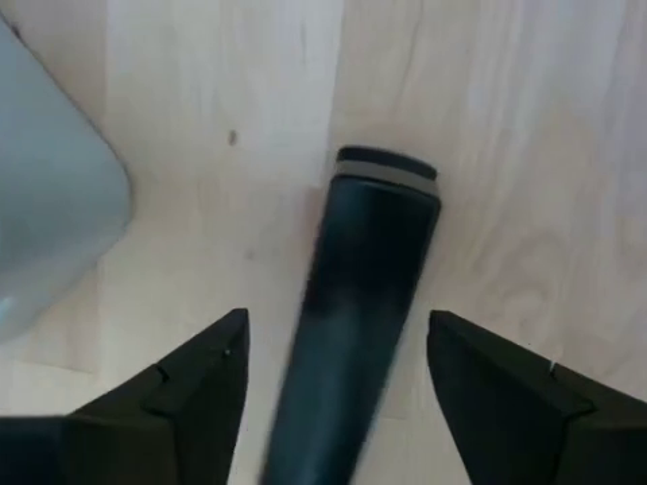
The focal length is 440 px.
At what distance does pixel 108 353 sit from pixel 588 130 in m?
0.210

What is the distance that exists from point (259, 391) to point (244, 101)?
0.391ft

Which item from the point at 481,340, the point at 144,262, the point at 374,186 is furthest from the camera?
the point at 144,262

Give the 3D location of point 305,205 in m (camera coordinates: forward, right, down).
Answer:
(0.169, -0.007, -0.014)

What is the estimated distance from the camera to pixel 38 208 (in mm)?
120

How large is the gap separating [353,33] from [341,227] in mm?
77

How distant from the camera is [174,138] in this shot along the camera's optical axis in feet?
0.556

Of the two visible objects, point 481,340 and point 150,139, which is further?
point 150,139

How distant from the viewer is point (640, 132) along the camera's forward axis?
0.154m

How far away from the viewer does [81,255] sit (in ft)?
0.483

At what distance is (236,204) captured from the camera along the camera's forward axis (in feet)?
0.563

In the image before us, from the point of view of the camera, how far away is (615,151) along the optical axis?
15.6 centimetres

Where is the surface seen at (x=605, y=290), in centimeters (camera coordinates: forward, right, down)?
(16.4, 10.2, 1.7)

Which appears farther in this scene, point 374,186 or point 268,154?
point 268,154

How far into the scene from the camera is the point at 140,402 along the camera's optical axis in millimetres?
60

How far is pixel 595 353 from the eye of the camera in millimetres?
168

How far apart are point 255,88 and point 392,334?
0.103 metres

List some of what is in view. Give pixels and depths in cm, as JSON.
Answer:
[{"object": "black stapler", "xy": [355, 303], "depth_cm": 14.6}]
